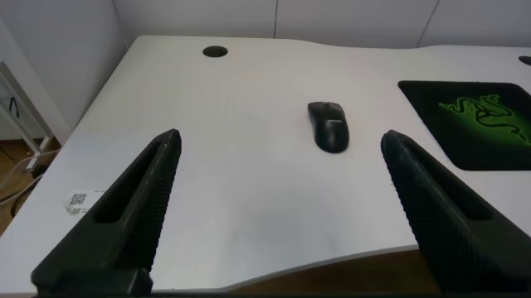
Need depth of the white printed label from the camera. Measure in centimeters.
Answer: 33.4
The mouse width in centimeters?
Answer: 5.1
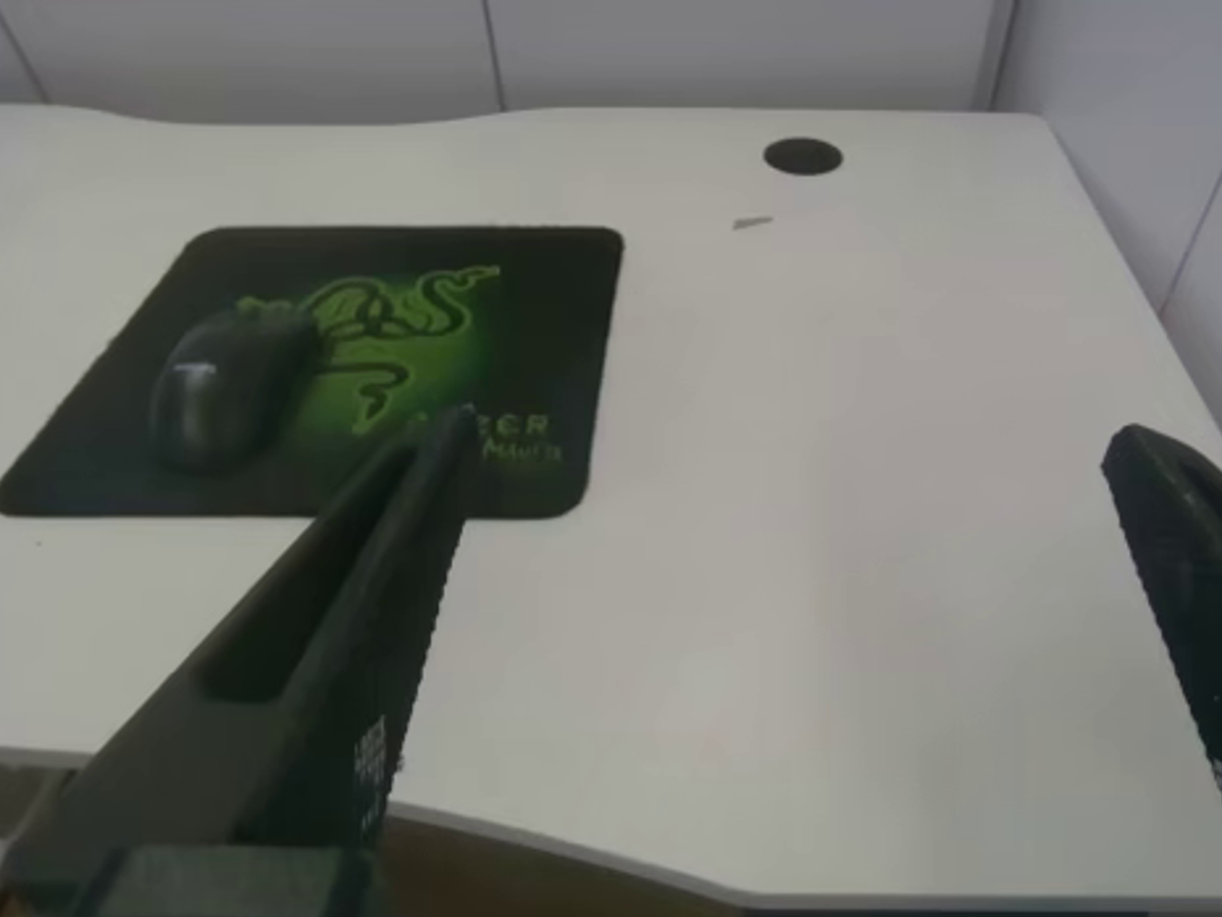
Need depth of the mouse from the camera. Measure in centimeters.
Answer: 41.4
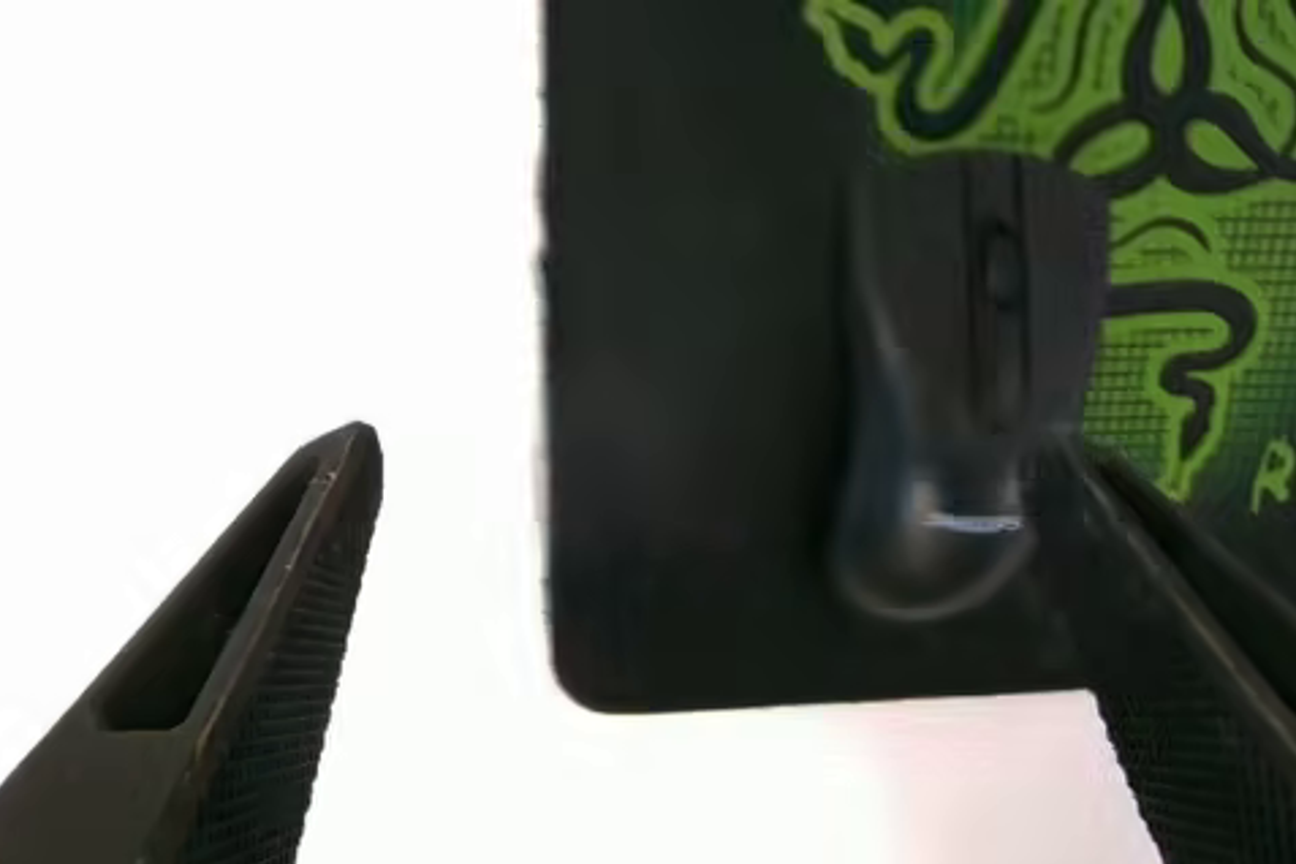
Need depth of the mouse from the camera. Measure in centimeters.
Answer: 19.2
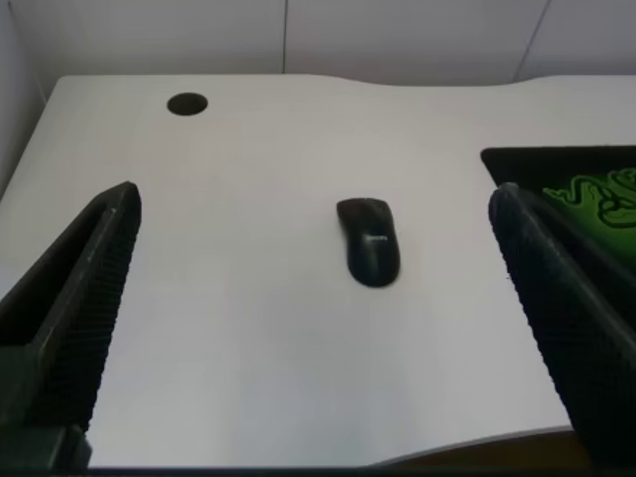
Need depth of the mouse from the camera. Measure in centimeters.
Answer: 49.1
